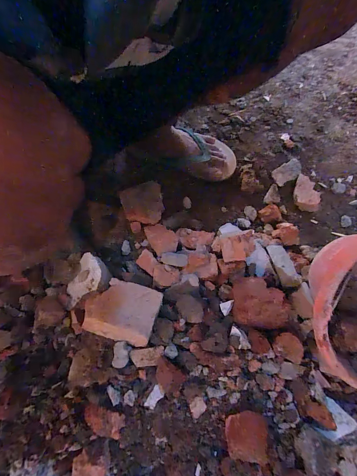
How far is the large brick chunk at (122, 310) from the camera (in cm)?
42.3
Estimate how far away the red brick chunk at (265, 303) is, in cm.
44.6
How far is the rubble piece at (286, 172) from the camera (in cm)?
61.7
